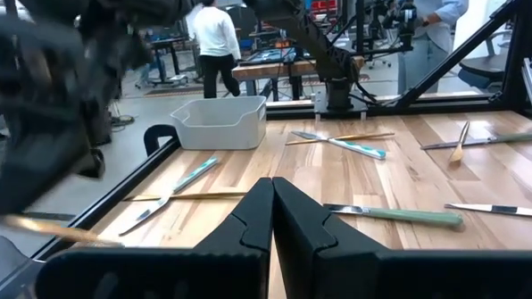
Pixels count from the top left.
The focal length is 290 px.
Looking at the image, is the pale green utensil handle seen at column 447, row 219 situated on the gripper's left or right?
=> Right
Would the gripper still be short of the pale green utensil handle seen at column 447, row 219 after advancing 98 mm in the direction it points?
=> Yes
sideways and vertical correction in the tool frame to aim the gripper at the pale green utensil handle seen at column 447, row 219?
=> 216 mm to the right; 140 mm down
